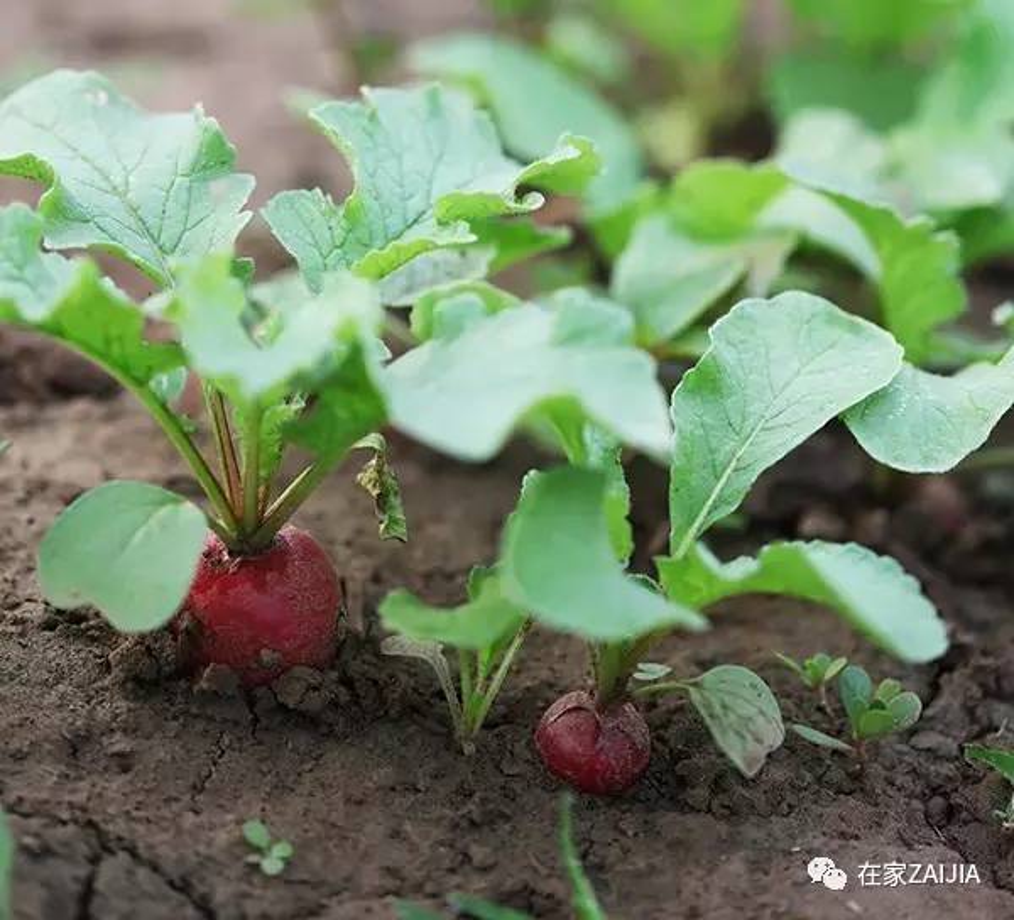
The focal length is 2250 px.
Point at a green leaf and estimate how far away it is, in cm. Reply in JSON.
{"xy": [413, 181], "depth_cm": 43.2}
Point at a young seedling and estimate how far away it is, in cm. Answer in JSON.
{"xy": [705, 486], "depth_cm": 40.8}
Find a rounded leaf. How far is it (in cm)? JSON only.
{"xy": [124, 553], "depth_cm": 37.5}
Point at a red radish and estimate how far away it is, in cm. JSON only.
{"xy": [262, 609], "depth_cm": 40.4}
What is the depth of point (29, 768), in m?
0.388
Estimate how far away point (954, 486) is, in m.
0.533
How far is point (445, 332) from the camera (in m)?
0.377
